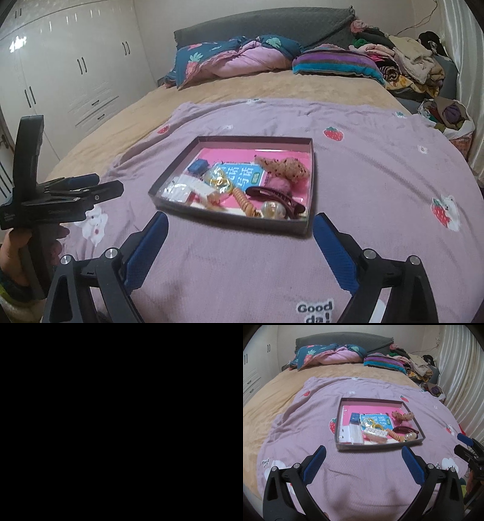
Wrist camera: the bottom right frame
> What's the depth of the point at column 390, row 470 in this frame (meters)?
Approximately 0.226 meters.
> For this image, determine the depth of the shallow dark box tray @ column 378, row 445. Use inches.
Approximately 9.7 inches.
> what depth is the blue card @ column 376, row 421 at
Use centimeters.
Approximately 35.5 centimeters.
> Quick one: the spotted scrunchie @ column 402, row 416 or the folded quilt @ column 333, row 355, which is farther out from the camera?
The folded quilt.
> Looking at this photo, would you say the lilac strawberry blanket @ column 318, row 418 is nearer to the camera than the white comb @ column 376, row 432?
No.
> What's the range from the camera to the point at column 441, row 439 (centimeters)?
Approximately 31.9 centimeters.
